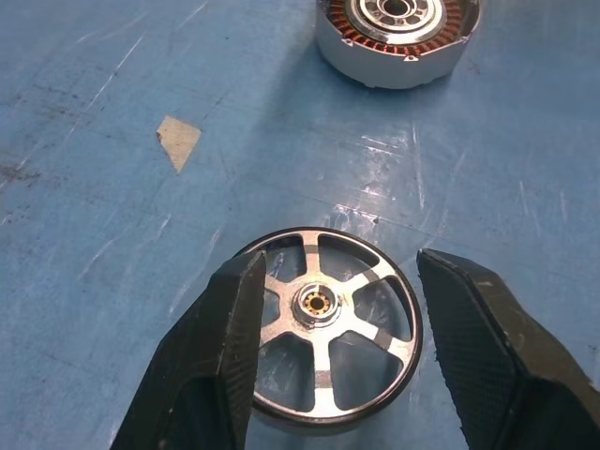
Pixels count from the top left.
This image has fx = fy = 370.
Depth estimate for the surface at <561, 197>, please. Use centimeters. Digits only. 19.3
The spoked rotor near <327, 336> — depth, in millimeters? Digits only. 140
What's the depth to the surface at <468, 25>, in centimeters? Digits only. 20.4
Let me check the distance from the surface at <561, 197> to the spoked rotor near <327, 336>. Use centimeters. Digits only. 14.9
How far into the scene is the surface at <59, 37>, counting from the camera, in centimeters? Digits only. 23.3
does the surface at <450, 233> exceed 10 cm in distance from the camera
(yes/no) Yes
